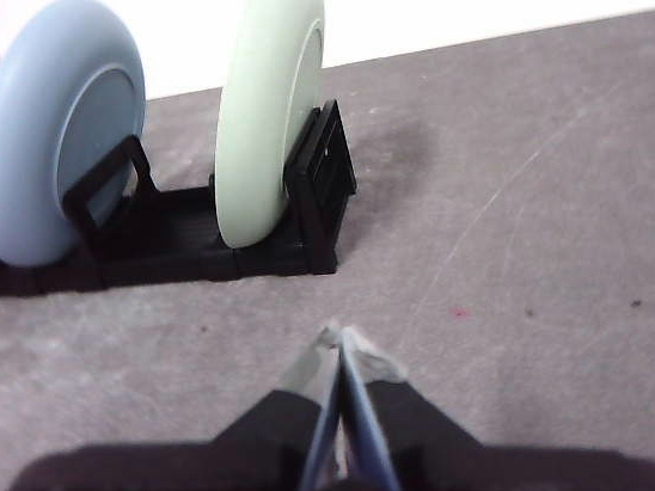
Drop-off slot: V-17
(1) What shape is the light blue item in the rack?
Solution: It is round, like a disc with a raised rim.
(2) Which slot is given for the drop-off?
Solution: Slot V-17
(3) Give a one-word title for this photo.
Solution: Dishrack
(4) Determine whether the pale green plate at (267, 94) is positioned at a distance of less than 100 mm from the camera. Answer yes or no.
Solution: No
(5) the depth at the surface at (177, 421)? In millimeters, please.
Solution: 286 mm
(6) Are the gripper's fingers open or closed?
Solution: The gripper is closed, with its fingertips together.
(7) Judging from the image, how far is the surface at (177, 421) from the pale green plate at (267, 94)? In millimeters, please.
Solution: 178 mm
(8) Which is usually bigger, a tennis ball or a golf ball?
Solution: A tennis ball
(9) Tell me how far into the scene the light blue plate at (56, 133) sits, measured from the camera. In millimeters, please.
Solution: 339 mm
